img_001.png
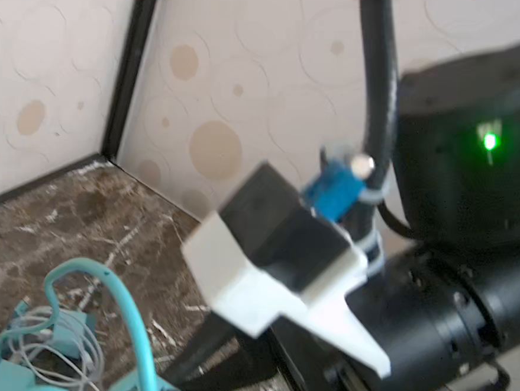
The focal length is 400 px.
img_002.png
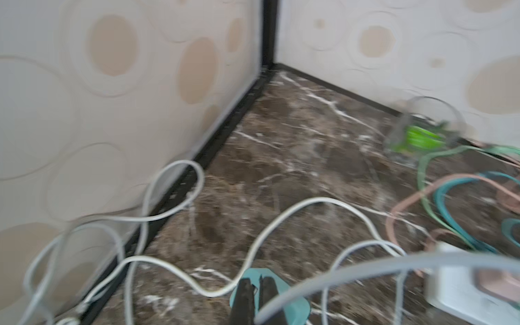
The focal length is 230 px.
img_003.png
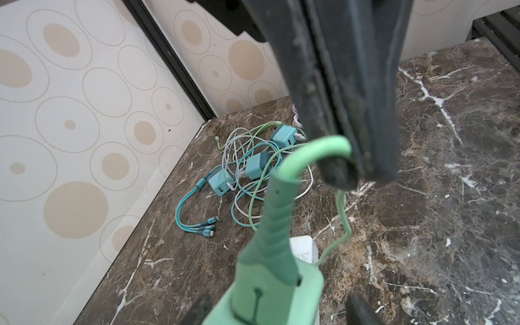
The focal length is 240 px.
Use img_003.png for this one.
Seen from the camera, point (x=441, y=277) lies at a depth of 21cm.
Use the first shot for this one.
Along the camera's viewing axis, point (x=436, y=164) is 18cm out.
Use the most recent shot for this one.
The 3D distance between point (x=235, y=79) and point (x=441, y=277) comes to 66cm.
